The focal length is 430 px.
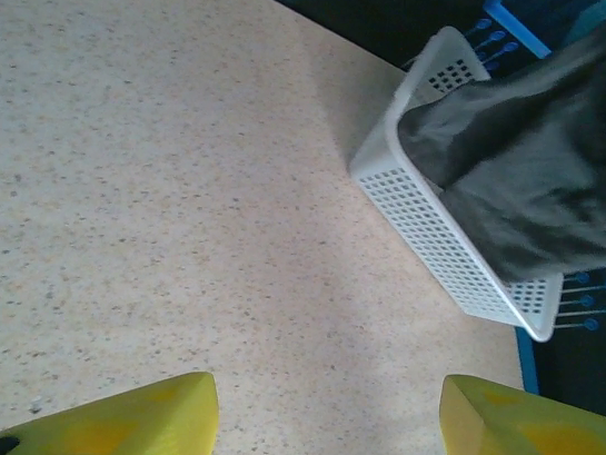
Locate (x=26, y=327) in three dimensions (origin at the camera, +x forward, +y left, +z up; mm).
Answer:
(287, 180, -65)

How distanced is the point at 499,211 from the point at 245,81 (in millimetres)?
306

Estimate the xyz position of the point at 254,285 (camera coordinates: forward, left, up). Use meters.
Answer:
(0.398, 0.044, -0.053)

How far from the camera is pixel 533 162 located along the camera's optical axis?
1.349 ft

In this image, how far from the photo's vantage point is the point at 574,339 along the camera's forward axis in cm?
66.3

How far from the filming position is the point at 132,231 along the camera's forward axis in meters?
0.344

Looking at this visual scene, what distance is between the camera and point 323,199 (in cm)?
47.7

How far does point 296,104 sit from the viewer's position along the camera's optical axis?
0.487m

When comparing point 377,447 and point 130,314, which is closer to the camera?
point 130,314

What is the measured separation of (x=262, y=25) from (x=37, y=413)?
1.373 feet

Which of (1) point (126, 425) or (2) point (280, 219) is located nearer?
(1) point (126, 425)

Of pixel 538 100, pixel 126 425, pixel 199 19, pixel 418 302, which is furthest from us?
pixel 418 302

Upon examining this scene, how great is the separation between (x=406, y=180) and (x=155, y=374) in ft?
0.951

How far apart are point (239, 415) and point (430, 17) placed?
0.512 meters

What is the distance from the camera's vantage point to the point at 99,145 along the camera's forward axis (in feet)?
1.130

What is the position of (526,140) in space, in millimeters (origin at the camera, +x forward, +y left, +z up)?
(402, -213, 83)

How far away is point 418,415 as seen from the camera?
490 millimetres

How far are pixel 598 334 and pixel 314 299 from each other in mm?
496

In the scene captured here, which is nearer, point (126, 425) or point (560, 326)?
point (126, 425)

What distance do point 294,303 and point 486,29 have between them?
0.448 meters

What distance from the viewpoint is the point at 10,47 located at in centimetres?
32.2

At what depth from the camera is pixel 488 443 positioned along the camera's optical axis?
2.59 inches

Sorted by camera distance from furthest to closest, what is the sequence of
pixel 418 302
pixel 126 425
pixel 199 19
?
pixel 418 302, pixel 199 19, pixel 126 425
